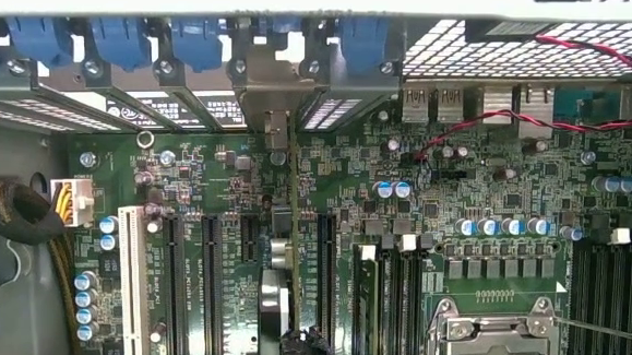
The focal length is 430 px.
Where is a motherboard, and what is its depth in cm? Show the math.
Location: (429, 262)
Edges: (75, 242), (617, 282)
Apparent size = √((617 - 75)² + (282 - 242)²) = 543 px
Real size ≈ 30.0 cm
Distance = focal length · real size / apparent size = 430 · 30.0 / 543 = 23.8 cm
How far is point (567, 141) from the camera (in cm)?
23.4
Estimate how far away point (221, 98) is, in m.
0.144
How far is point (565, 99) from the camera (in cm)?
22.2
